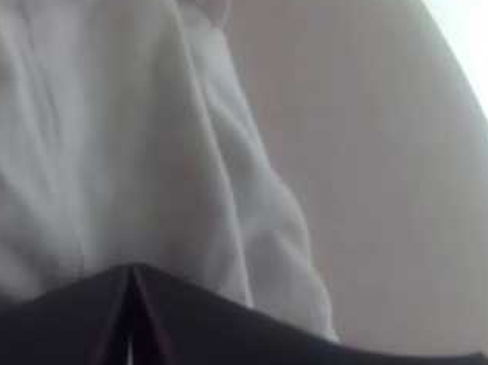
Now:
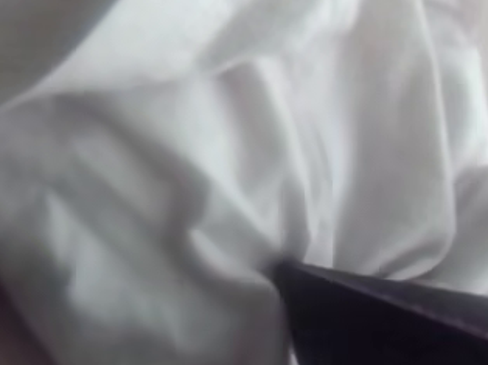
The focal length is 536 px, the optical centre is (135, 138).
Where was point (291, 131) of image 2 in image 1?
moved
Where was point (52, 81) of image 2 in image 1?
moved
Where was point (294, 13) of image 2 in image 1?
moved
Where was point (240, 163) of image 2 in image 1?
moved
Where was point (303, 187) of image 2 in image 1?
moved
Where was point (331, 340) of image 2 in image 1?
on the gripper
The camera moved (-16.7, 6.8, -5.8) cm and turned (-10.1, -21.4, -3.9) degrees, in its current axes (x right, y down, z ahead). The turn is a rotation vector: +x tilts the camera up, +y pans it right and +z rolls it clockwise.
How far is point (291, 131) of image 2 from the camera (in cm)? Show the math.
Same point in image 1: it moved, so can't triangulate
Estimated depth ≈ 10.1 cm
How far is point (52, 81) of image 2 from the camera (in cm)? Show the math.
Same point in image 1: it moved, so can't triangulate
Estimated depth ≈ 8.4 cm
